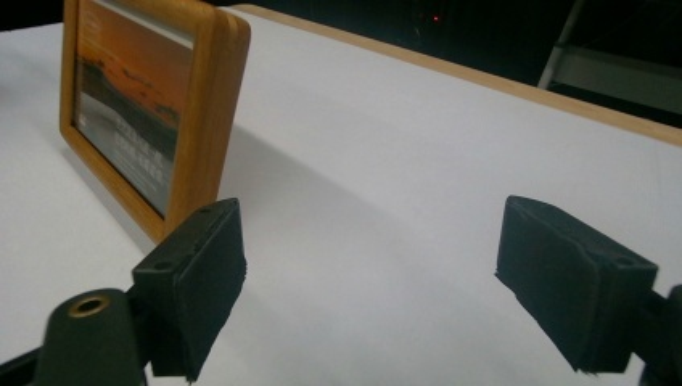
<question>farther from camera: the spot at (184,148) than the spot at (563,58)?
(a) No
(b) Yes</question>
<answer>(a)</answer>
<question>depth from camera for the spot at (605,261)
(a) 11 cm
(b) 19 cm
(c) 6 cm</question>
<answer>(c)</answer>
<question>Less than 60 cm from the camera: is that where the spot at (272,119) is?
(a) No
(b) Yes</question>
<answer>(b)</answer>
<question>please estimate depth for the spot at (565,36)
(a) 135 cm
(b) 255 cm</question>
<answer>(a)</answer>
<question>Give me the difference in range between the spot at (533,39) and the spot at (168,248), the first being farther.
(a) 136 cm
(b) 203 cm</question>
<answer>(a)</answer>
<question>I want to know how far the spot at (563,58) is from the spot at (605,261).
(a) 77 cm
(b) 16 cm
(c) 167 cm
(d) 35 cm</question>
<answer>(c)</answer>
